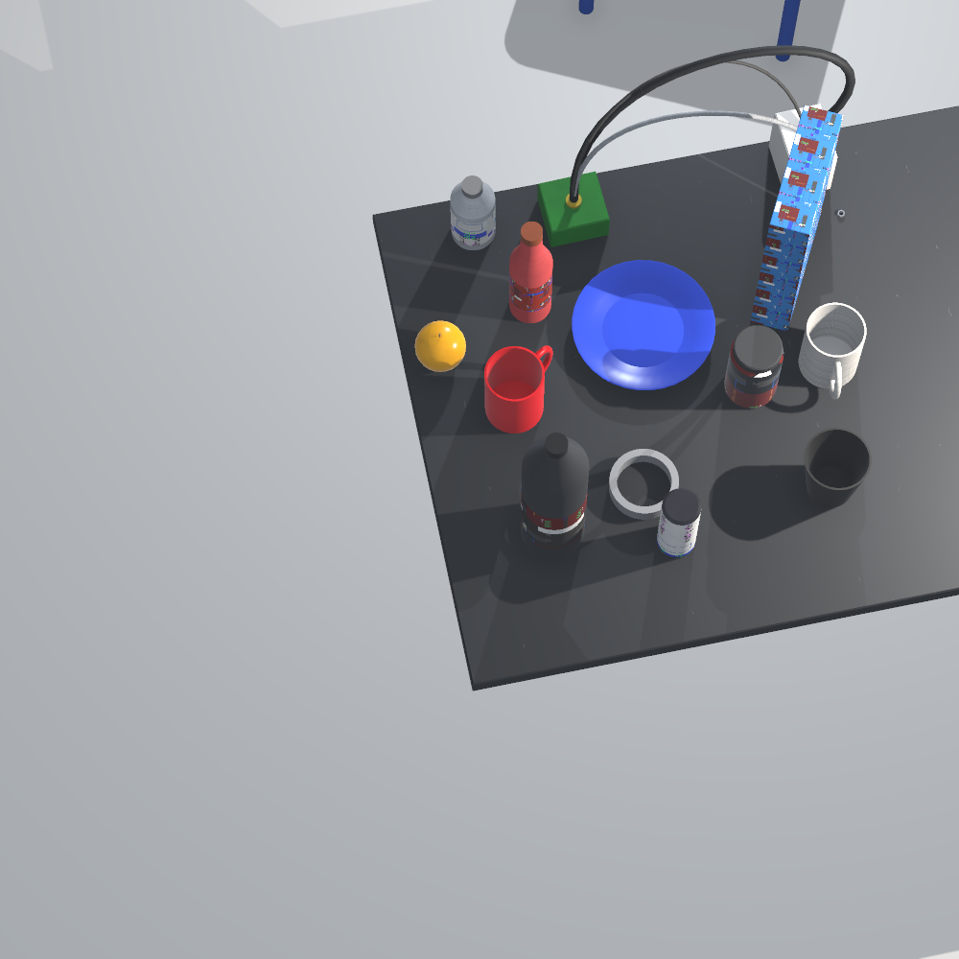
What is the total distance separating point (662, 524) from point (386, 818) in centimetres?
112.2

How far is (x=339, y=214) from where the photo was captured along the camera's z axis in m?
5.075

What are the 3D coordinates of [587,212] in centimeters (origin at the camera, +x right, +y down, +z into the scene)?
(15.4, -38.1, 396.2)

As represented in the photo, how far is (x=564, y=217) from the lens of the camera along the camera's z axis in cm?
395.9

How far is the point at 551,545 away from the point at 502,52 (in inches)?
66.16

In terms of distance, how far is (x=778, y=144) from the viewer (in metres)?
3.987

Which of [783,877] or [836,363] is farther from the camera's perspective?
[783,877]

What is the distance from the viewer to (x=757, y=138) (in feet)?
16.818

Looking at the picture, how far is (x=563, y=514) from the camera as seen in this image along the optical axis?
12.033 ft

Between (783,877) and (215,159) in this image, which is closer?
(783,877)

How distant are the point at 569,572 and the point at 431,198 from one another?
143.8 centimetres

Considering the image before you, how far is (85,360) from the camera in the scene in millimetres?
4972

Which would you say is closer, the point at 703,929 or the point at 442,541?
the point at 442,541

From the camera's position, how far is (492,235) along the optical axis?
398.8 centimetres

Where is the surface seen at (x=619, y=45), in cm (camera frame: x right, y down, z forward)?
(26.3, -81.3, 520.1)

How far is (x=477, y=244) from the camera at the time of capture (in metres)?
3.979

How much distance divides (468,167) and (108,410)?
80.1 cm
